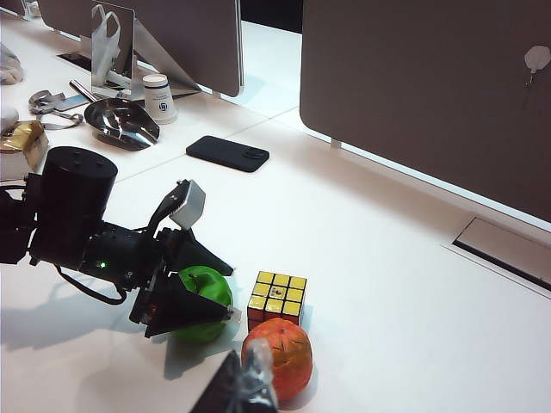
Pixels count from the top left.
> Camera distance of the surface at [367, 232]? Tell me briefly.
About 616 mm from the camera.
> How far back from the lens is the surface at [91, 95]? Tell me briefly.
Maybe 909 mm.
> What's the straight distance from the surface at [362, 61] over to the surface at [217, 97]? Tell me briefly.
Close to 479 mm.
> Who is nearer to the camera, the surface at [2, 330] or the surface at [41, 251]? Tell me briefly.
Pretty sure it's the surface at [41, 251].
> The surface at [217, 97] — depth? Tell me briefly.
The surface at [217, 97] sits about 1061 mm away.
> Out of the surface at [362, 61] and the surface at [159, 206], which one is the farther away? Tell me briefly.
the surface at [362, 61]
